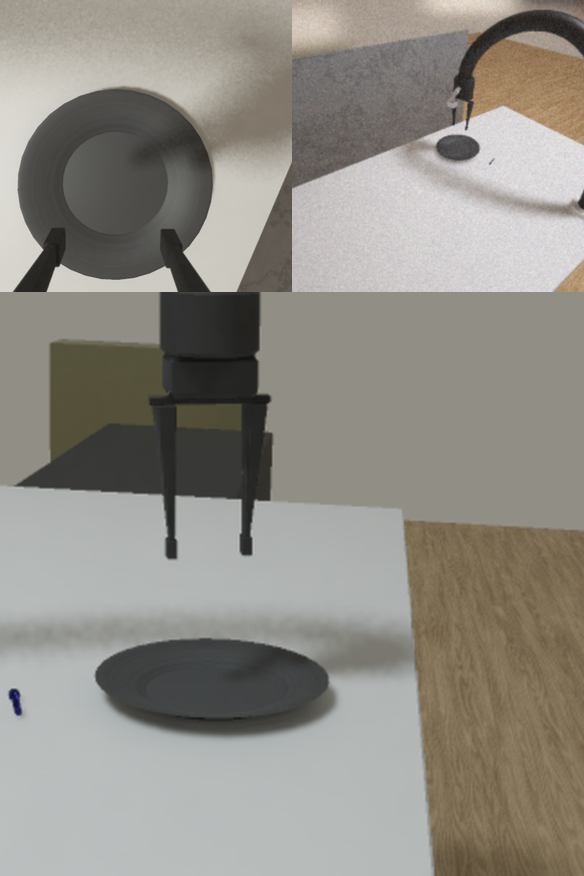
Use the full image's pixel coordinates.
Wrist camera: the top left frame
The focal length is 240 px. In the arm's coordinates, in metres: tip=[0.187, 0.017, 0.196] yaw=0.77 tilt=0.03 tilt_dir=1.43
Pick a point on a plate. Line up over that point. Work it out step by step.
Plate: pixel (115, 181)
Spot straight below the gripper: (110, 181)
Error right in the picture ≈ 0.005 m
Error up in the picture ≈ -0.001 m
Picture right, in the arm's axes = (cos(yaw), sin(yaw)) = (cos(0.77), sin(0.77)) = (0.718, 0.696)
Picture up, in the arm's axes = (-sin(yaw), cos(yaw)) = (-0.696, 0.718)
Move = error right × picture right + error up × picture up = 0.005 × (0.718, 0.696) + (-0.001) × (-0.696, 0.718) = (0.004, 0.003) m
New position = tip + move = (0.187, 0.017) + (0.004, 0.003) = (0.191, 0.020) m
Distance to move = √(0.004² + 0.003²) = 0.005 m
Lined up to begin with (within 0.02 m)? 0.005 < 0.02, so yes
